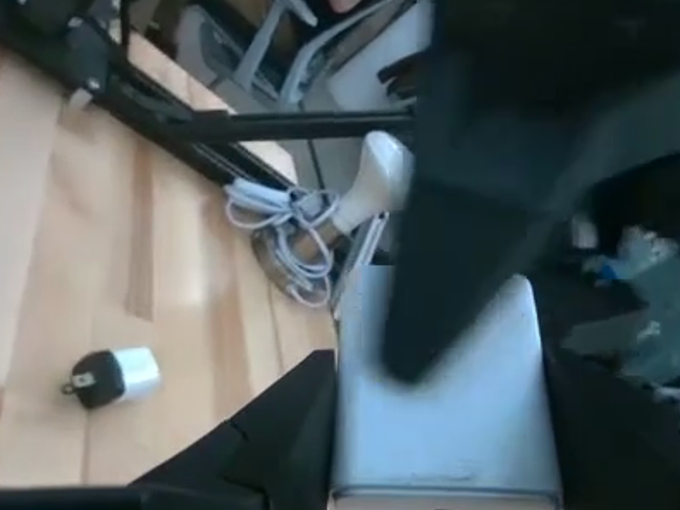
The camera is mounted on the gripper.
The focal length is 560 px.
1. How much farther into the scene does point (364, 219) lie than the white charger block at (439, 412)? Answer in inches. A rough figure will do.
19
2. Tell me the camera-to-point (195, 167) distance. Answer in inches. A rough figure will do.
23
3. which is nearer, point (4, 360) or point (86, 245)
point (4, 360)
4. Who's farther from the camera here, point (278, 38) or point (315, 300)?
point (278, 38)
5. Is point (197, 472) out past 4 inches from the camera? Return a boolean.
false
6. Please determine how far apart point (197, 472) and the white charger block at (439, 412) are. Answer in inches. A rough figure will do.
2
